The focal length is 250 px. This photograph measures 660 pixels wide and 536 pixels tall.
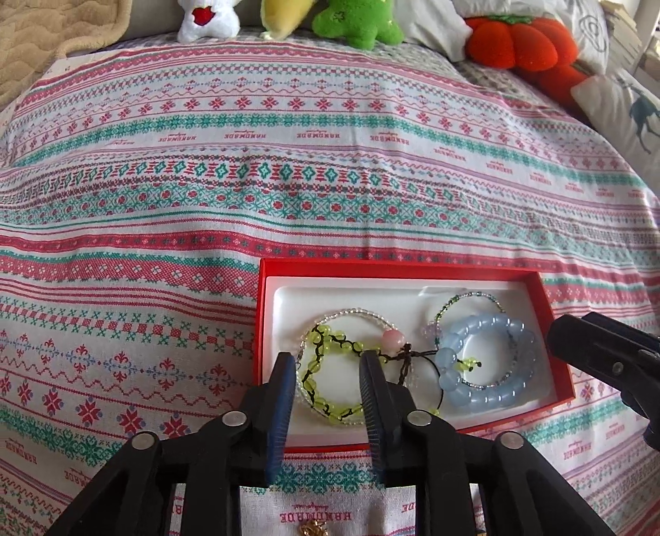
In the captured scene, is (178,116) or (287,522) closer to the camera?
(287,522)

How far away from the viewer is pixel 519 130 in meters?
0.333

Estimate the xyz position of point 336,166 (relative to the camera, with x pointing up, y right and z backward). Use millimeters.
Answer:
(94, 5, -246)

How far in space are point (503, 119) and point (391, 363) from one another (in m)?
0.377

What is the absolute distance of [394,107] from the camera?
0.965ft

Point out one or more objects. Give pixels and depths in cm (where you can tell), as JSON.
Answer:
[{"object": "yellow-green bead bracelet", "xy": [325, 371]}, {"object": "thin green bead ring", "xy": [466, 298]}, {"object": "pale blue bead bracelet", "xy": [487, 354]}, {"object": "red box", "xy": [558, 372], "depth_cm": 14.4}]

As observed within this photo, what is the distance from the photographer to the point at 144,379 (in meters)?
0.145

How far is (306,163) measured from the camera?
9.51 inches

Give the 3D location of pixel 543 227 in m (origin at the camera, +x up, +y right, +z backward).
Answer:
(0.055, 0.237, -0.273)

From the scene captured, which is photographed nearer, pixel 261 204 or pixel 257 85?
pixel 261 204

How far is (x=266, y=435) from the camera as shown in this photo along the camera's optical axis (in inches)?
2.72

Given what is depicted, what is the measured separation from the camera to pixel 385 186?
239 millimetres

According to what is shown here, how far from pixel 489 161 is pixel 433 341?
0.264 meters

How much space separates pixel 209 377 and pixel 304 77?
32.3cm

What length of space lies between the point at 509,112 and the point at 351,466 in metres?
0.473

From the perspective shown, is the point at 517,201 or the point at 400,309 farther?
the point at 517,201

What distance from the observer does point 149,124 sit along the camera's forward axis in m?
0.259

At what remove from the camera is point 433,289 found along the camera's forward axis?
0.173 meters
